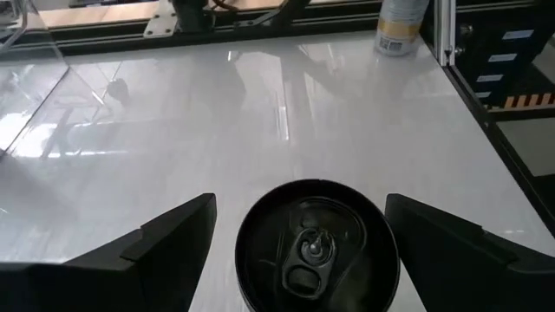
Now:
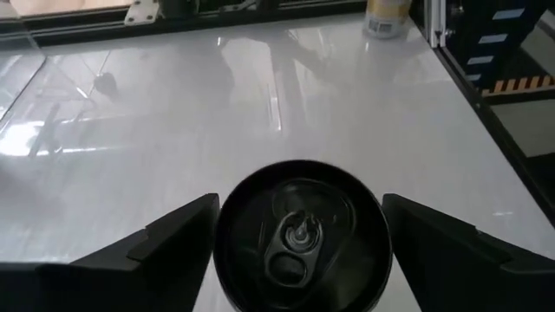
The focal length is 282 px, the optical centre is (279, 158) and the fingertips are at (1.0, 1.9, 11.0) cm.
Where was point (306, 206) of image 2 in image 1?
[321, 223]
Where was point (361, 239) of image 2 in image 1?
[368, 256]
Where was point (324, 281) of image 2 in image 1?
[337, 292]
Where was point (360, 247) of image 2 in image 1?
[368, 262]
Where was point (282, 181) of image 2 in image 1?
[297, 199]
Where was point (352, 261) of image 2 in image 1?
[362, 274]
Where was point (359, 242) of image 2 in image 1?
[367, 258]
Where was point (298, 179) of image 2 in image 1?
[313, 198]
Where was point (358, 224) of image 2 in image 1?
[368, 239]
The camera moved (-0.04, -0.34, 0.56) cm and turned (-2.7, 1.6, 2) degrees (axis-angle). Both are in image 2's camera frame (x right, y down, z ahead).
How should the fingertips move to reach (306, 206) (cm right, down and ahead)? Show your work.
Match in image 1: (321, 223)
Lens distortion: small
Corrected for the turn = (321, 223) rotated by (2.7, -1.6, -2) degrees = (315, 208)
Disparity in x = 315 - 306 = 9 px, too small to triangulate
Depth by eye ~ 10.0 cm
Right of the camera = (x - centre x) * depth / focal length = (306 - 279) * 10.0 / 282 = 1.0 cm
Down from the camera = (y - centre y) * depth / focal length = (206 - 158) * 10.0 / 282 = 1.7 cm
Offset = (right, down, depth) - fingertips = (1.0, 1.7, 10.0) - (1.0, 1.9, 11.0) = (0.0, -0.2, -1.0) cm
Would the fingertips close on that exact spot? yes
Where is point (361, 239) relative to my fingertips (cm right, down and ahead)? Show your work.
Match in image 1: (368, 256)
Lens distortion: small
Corrected for the turn = (368, 256) rotated by (2.7, -1.6, -2) degrees = (361, 238)
Disparity in y = 238 - 239 = -1 px, too small to triangulate
Depth by eye ~ 9.4 cm
Right of the camera = (x - centre x) * depth / focal length = (361 - 279) * 9.4 / 282 = 2.7 cm
Down from the camera = (y - centre y) * depth / focal length = (239 - 158) * 9.4 / 282 = 2.7 cm
Offset = (right, down, depth) - fingertips = (2.7, 2.7, 9.4) - (1.0, 1.9, 11.0) = (1.7, 0.8, -1.6) cm
Would the fingertips close on that exact spot? yes
